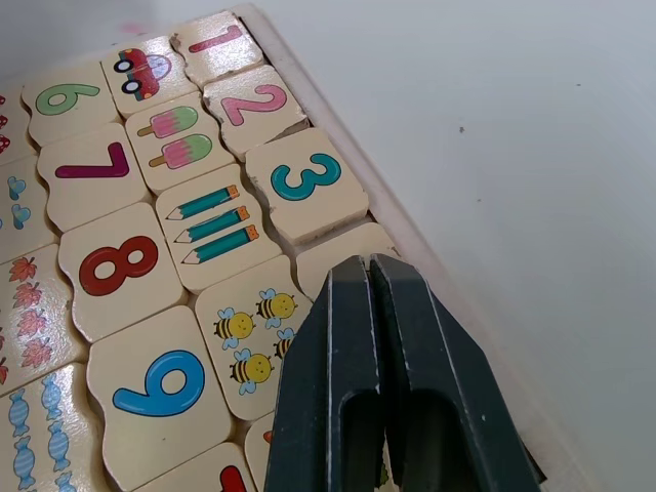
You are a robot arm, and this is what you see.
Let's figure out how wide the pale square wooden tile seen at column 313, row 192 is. 0.03 m
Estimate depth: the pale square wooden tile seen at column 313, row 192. 0.12 m
